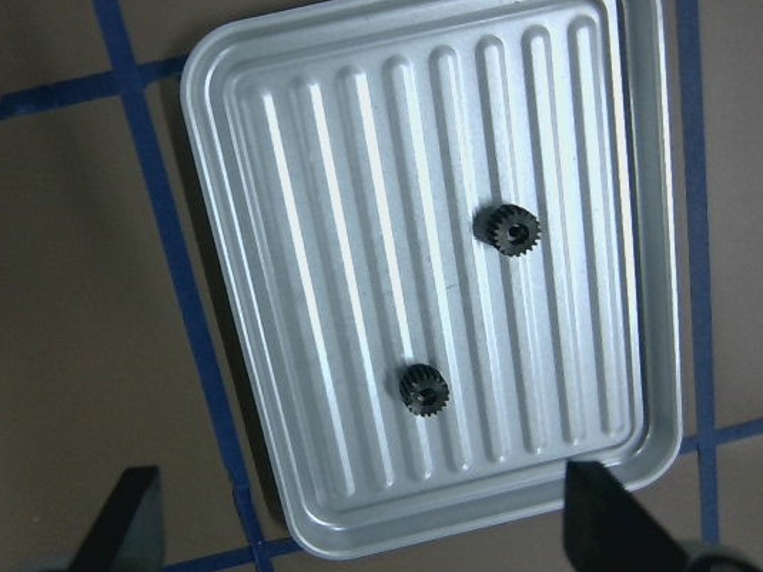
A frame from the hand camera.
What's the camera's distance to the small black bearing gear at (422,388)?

about 30.5 cm

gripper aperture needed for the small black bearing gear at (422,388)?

about 2.3 cm

